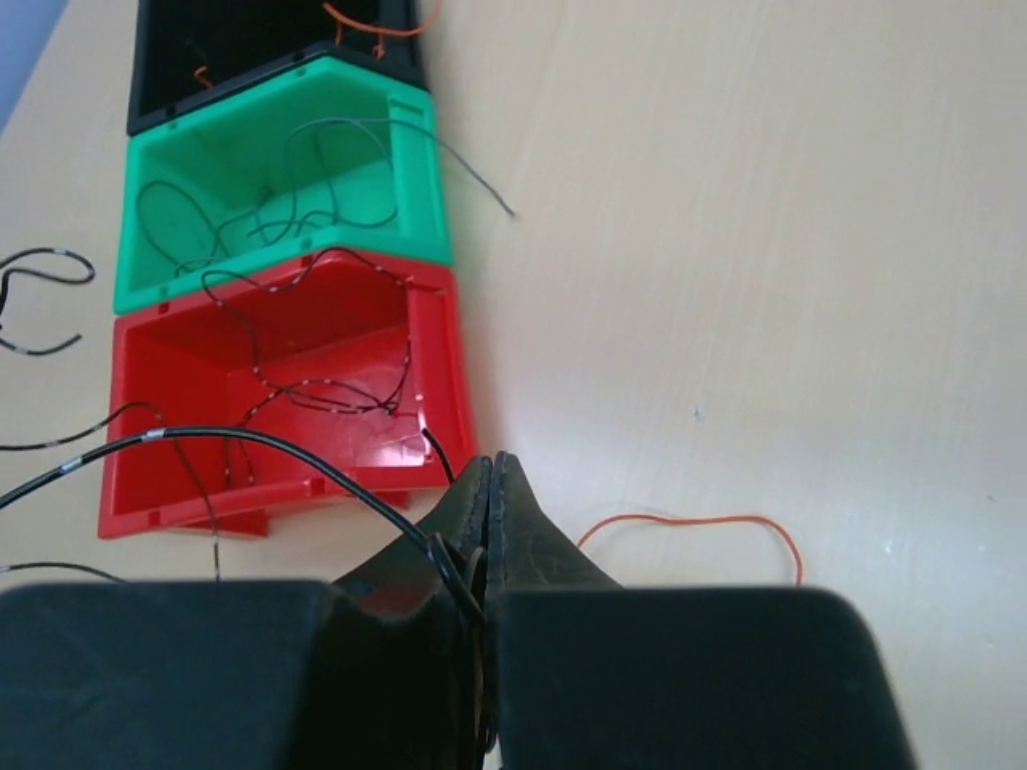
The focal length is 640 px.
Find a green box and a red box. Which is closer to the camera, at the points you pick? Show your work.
Green box: pixel (212, 183), depth: about 40.8 cm
Red box: pixel (337, 313), depth: about 35.4 cm
Depths: 35.4 < 40.8
Answer: red box
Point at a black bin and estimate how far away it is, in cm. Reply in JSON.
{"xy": [201, 48], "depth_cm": 44.1}
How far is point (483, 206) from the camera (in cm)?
38.4
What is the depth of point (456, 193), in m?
0.39
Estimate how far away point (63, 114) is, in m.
0.54
